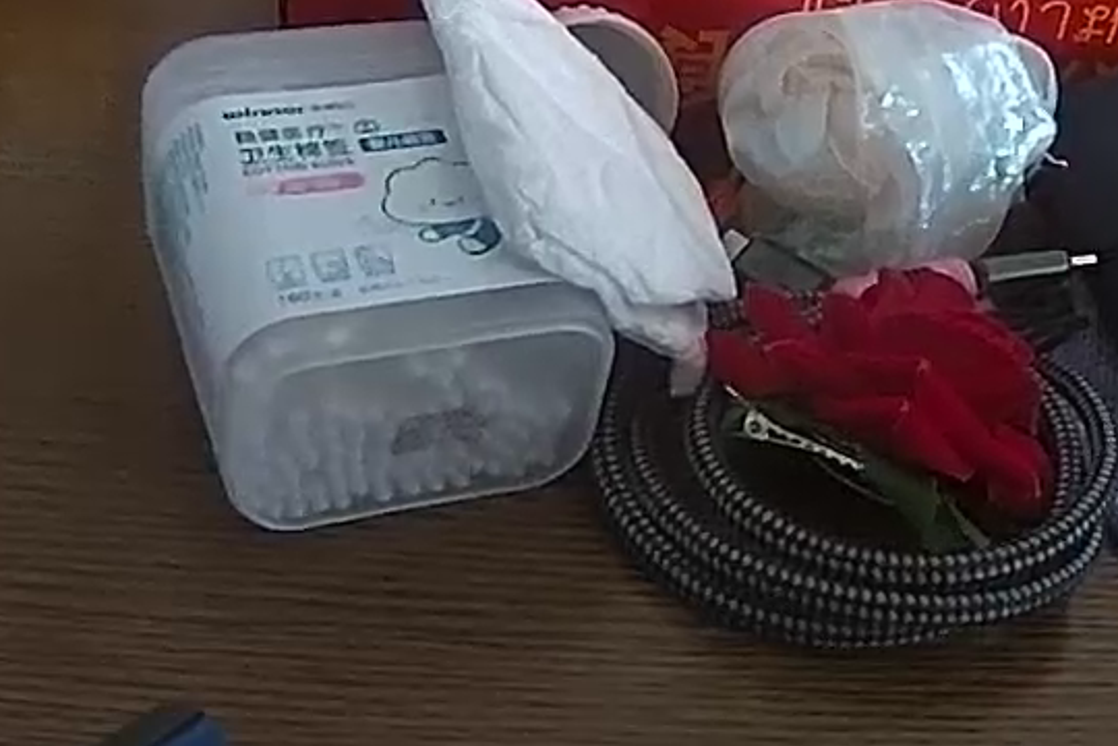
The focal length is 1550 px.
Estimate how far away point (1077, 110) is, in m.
0.35
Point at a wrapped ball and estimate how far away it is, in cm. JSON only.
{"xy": [883, 127], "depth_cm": 29.6}
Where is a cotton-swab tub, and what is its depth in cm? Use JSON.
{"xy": [365, 282], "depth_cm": 23.0}
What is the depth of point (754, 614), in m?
0.24
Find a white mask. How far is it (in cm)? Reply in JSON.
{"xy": [560, 150], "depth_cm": 25.1}
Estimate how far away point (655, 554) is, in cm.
24.6
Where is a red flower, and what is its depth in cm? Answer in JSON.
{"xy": [899, 384], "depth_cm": 24.2}
